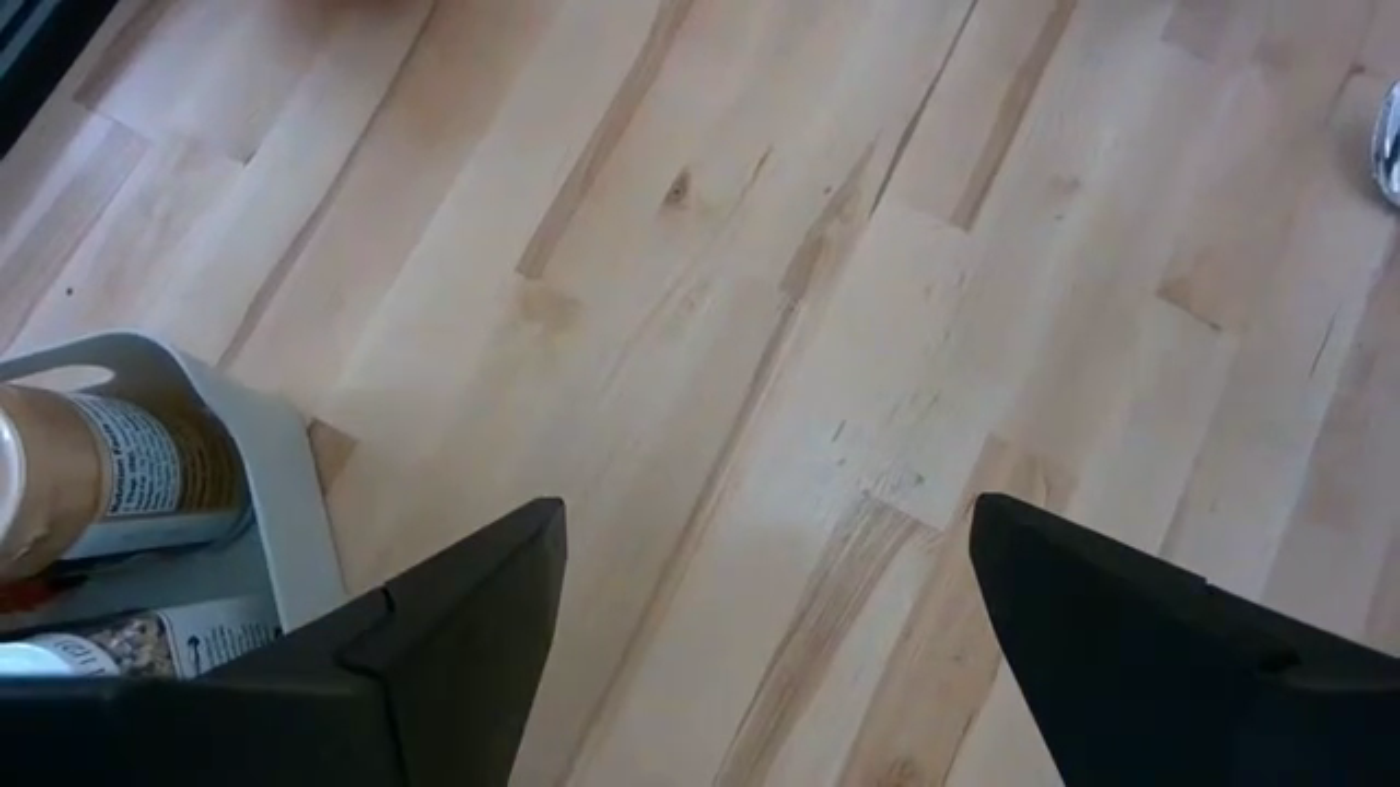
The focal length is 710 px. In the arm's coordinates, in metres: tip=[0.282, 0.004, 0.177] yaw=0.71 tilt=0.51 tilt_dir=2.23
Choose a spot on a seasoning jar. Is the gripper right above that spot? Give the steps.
Seasoning jar: pixel (123, 484)
Going straight down, the gripper lands at: (717, 518)
Gap right in the image ≈ -0.188 m
Gap up in the image ≈ 0.010 m
Image right, in the arm's axes = (cos(yaw), sin(yaw)) = (cos(0.71), sin(0.71)) = (0.758, 0.652)
Image up, in the arm's axes = (-sin(yaw), cos(yaw)) = (-0.652, 0.758)
Move = gap right * image right + gap up * image up = -0.188 * (0.758, 0.652) + 0.010 * (-0.652, 0.758) = (-0.149, -0.115) m
Goal = tip + move = (0.282, 0.004) + (-0.149, -0.115) = (0.133, -0.111) m
Length of the move = sqrt((-0.149)^2 + (-0.115)^2) = 0.188 m
Lined up (within 0.02 m)? 0.188 >= 0.02, so no
